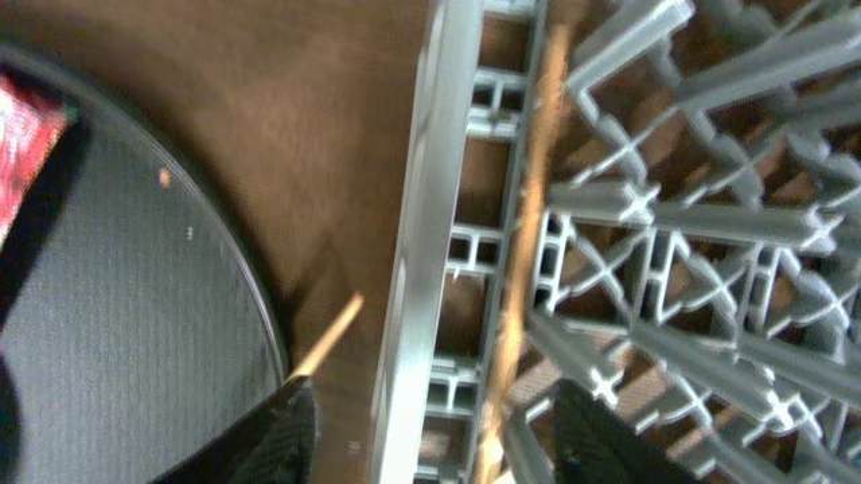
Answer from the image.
How far is it from the fingertips to the red snack wrapper?
(a) 48.8 inches
(b) 14.9 inches
(c) 8.2 inches
(d) 27.0 inches
=> (c) 8.2 inches
